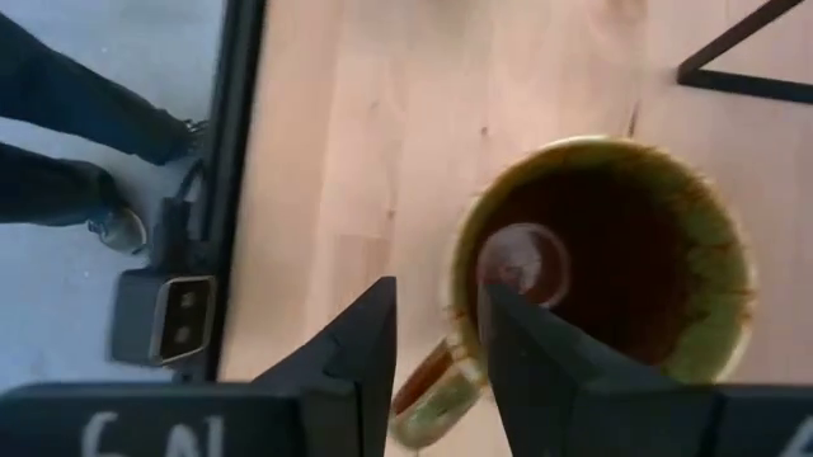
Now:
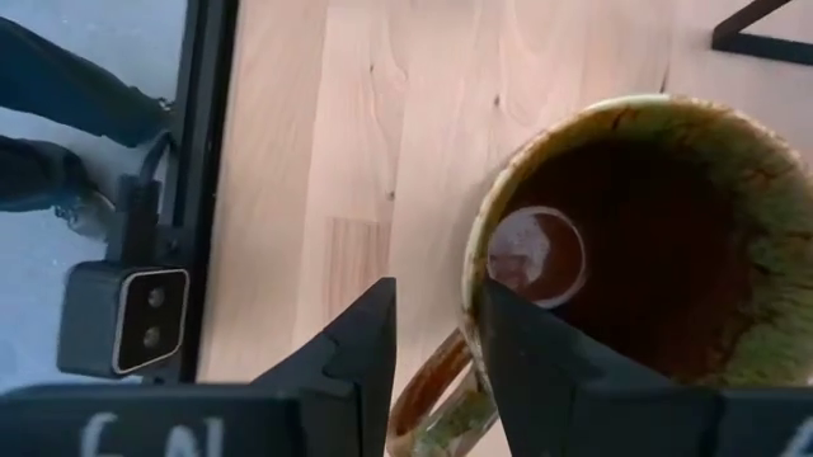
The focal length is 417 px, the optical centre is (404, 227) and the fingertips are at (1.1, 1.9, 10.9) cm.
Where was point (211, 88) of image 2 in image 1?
[236, 120]
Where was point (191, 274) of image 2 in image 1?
[215, 283]
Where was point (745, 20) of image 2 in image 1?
[704, 59]
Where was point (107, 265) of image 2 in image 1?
[149, 272]
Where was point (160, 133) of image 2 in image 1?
[191, 158]
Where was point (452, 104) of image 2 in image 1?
[445, 135]
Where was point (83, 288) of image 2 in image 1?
[130, 291]
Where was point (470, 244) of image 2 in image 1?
[447, 257]
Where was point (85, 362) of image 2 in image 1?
[132, 352]
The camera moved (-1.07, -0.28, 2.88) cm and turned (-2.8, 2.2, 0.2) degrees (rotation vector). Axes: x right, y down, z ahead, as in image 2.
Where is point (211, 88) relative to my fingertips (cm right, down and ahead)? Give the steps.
Match in image 1: (236, 120)
Lens distortion: small
Corrected for the turn = (236, 120) rotated by (2.8, -2.2, -0.2) degrees = (214, 97)
Parallax in y = 97 − 88 = 9 px, too small to triangulate
Depth ≈ 22.1 cm
Right of the camera ≈ -10.3 cm
Down from the camera ≈ -7.5 cm
From the fingertips = (right, down, depth) − fingertips = (-10.3, -7.5, 22.1) − (1.1, 1.9, 10.9) = (-11.4, -9.4, 11.2) cm
Between the fingers? no
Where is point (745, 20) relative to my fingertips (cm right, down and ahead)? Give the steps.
Match in image 1: (704, 59)
Lens distortion: small
Corrected for the turn = (704, 59) rotated by (2.8, -2.2, -0.2) degrees = (686, 39)
Parallax in x = 686 − 745 = -59 px
Pixels from centre = 686 − 404 = 282 px
Depth = (focal length × move right − pixels from centre × move ahead) / parallax = (417 × (-1.07) − 282 × 2.88) / (-59) = (-446.19 − 812.16) / (-59) = -1258.35 / (-59) = 21.3 cm
Right of the camera ≈ 17.6 cm
Down from the camera ≈ -10.7 cm
From the fingertips = (right, down, depth) − fingertips = (17.6, -10.7, 21.3) − (1.1, 1.9, 10.9) = (16.5, -12.6, 10.4) cm
Between the fingers? no
